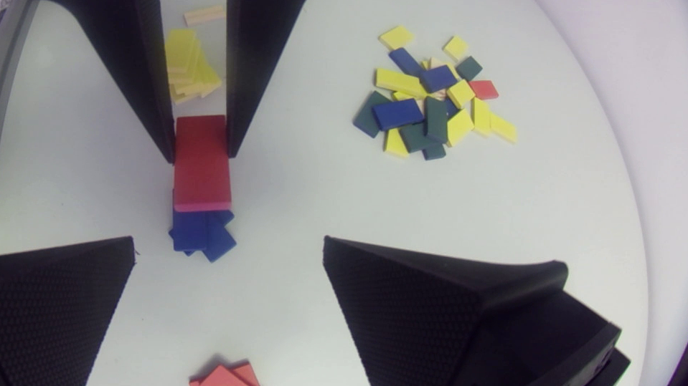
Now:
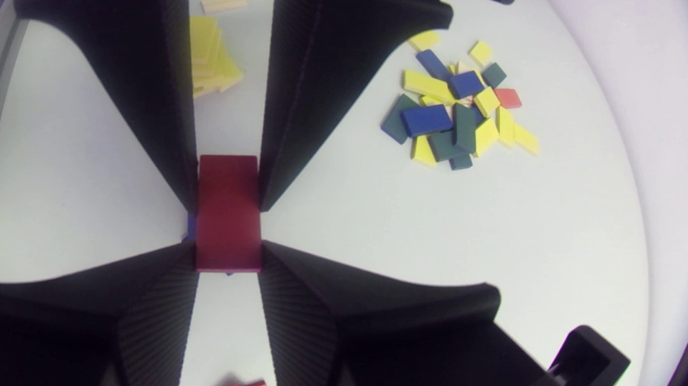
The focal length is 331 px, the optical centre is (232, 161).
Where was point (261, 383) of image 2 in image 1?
[245, 363]
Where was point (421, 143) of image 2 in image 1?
[393, 136]
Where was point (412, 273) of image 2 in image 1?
hidden
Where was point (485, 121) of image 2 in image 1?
[458, 112]
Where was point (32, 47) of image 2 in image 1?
[30, 61]
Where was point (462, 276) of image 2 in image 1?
hidden
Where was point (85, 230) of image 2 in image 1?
[83, 226]
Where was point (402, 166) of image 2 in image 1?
[375, 159]
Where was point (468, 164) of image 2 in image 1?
[441, 154]
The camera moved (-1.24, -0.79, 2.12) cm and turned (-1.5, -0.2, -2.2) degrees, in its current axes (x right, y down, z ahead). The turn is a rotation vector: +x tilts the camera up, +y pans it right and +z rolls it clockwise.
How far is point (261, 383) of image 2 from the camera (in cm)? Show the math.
Match in image 1: (245, 363)
Lens distortion: too large to triangulate
Depth by eye ≈ 16.4 cm
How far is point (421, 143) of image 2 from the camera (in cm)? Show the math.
Match in image 1: (393, 136)
Lens distortion: too large to triangulate
Depth by eye ≈ 22.2 cm
